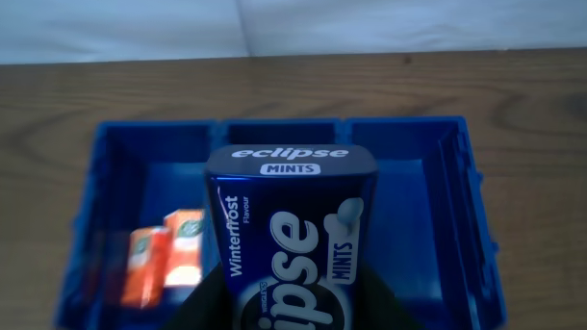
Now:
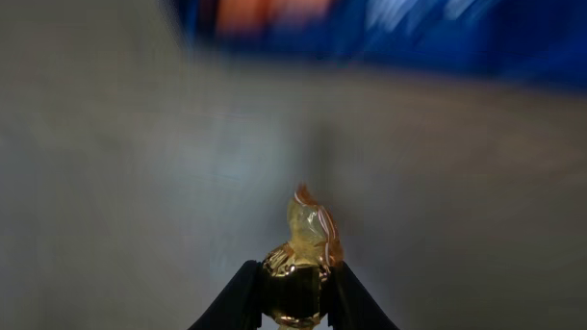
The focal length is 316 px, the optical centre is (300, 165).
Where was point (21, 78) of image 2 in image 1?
out of view
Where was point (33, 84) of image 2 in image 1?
out of view
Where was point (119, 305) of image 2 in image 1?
out of view
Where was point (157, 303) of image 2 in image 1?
out of view
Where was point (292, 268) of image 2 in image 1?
moved
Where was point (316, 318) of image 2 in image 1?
on the gripper
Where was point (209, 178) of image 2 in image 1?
out of view
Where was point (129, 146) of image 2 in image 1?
out of view
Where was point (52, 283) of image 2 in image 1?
out of view
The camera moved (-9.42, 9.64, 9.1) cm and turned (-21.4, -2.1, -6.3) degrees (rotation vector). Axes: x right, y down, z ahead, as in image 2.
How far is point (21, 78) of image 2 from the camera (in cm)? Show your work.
In image 1: out of view, so can't triangulate
Depth: about 22.4 cm
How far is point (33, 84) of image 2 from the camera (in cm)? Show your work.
In image 1: out of view, so can't triangulate
Depth: about 22.4 cm
